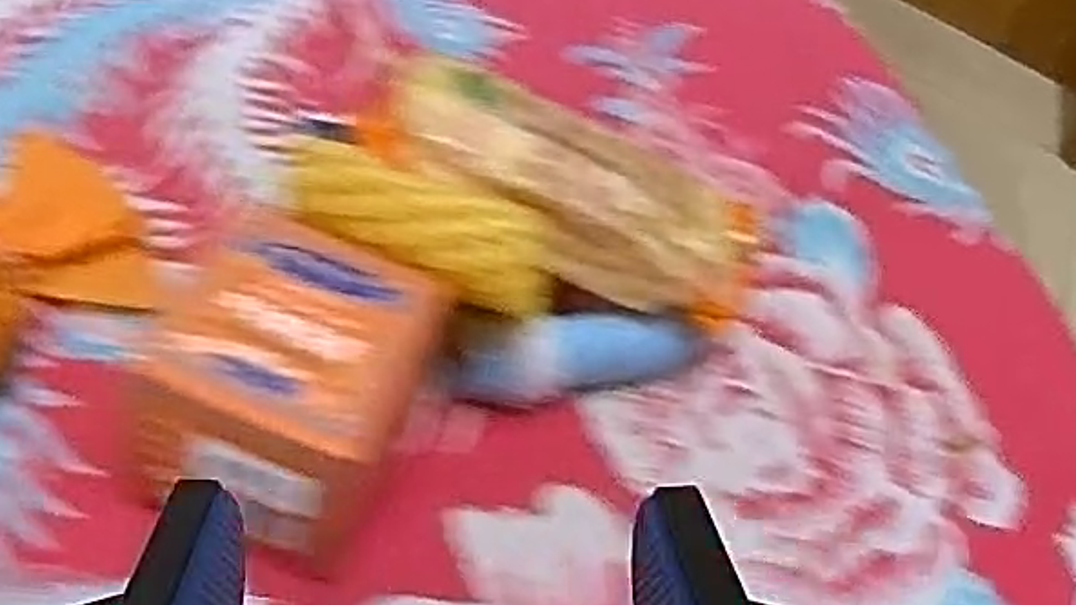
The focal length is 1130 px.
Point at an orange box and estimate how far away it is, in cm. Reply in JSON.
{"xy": [275, 386], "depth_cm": 19.0}
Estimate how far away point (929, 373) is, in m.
0.284
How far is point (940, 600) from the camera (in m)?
0.233
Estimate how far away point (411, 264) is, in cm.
21.5
